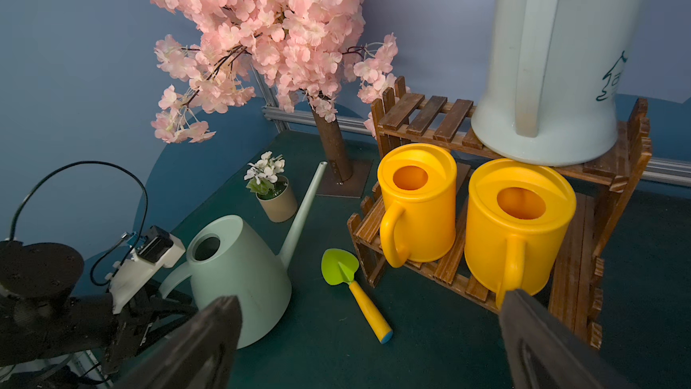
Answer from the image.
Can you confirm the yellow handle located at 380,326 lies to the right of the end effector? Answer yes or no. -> yes
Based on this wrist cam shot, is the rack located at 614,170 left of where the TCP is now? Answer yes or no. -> no
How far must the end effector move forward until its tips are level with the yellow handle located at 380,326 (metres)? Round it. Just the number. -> 0.22
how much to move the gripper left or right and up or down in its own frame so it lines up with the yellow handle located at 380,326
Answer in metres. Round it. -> 0.03 to the right, 0.33 down
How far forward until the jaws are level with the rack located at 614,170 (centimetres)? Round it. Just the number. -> 17
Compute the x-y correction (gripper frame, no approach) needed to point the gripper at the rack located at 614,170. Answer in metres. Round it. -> 0.25 to the right, 0.04 down
